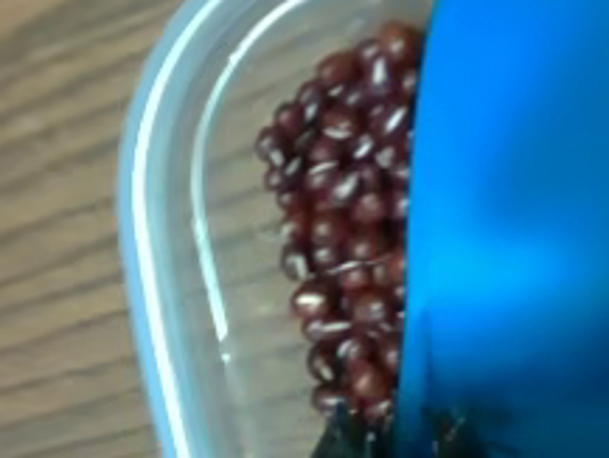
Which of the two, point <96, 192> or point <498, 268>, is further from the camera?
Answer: point <96, 192>
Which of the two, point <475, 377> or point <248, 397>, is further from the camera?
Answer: point <248, 397>
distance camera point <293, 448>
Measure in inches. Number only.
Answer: 8.0
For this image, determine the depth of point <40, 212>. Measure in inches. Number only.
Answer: 8.9
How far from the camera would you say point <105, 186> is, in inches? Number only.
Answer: 8.6
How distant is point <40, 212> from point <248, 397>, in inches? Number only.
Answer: 2.6
